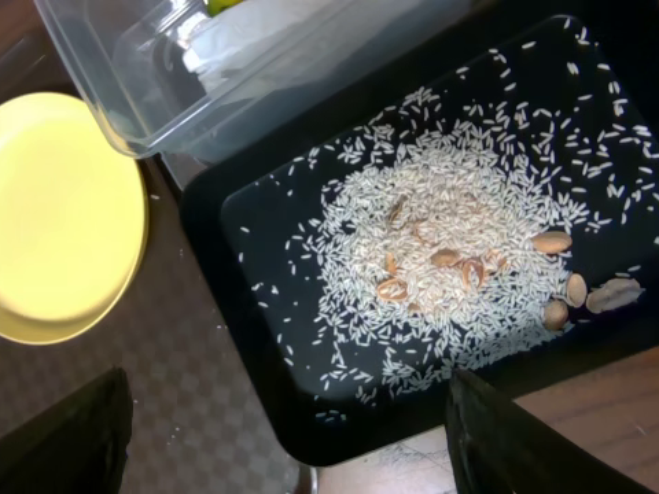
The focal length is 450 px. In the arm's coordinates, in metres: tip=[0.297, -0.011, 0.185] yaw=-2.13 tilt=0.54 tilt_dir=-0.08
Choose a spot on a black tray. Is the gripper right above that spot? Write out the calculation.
Black tray: pixel (645, 52)
Going straight down, the gripper lands at: (366, 313)
Gap right in the picture ≈ 0.146 m
Gap up in the picture ≈ 0.141 m
Picture right, in the arm's axes = (cos(yaw), sin(yaw)) = (cos(-2.13), sin(-2.13)) = (-0.531, -0.848)
Picture up, in the arm's axes = (-sin(yaw), cos(yaw)) = (0.848, -0.531)
Move = gap right · picture right + gap up · picture up = 0.146 · (-0.531, -0.848) + 0.141 · (0.848, -0.531) = (0.042, -0.199) m
Goal = tip + move = (0.297, -0.011) + (0.042, -0.199) = (0.339, -0.210) m
Length of the move = √(0.042² + (-0.199)²) = 0.203 m
Lined up (within 0.02 m)? 0.203 ≥ 0.02, so no
